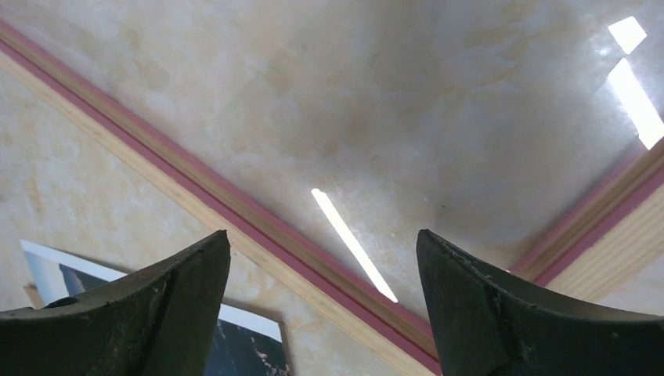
Is the point at [39, 125] less than 0.13 metres out from the lens? Answer: No.
Is the point at [442, 133] less than 0.07 metres out from the lens? Answer: No.
Is the point at [190, 184] less than 0.1 metres out from the lens? Answer: No.
Is the point at [211, 82] less than 0.08 metres out from the lens? Answer: No.
Is the point at [221, 71] less than 0.073 metres out from the lens? Answer: No.
